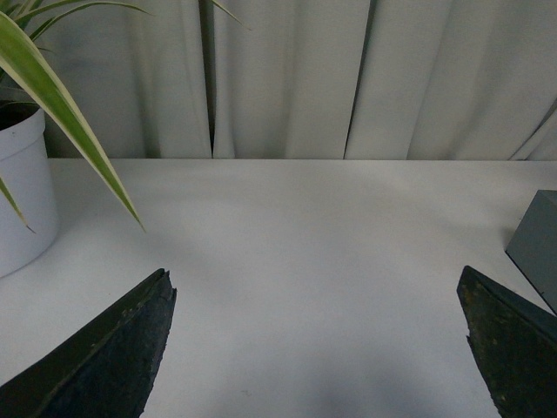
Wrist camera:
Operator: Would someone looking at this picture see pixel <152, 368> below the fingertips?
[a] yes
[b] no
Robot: a
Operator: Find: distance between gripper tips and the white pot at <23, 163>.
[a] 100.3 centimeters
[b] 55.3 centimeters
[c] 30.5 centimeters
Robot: c
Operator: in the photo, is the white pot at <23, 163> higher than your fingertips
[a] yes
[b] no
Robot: a
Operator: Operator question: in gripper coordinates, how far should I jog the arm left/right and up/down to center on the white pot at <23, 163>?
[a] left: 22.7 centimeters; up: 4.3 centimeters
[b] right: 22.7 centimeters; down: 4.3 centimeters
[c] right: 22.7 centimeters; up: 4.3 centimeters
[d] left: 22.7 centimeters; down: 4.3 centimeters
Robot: d
